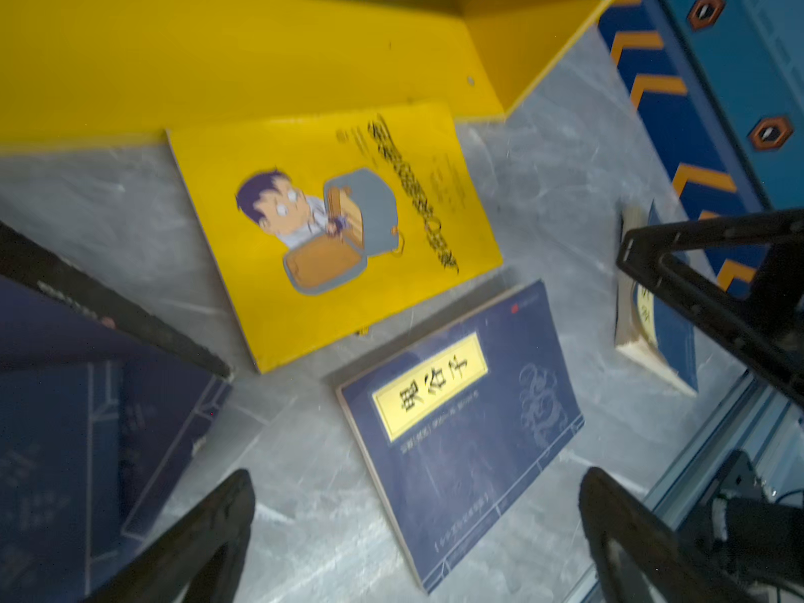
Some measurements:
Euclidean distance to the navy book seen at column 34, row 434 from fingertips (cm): 15.1
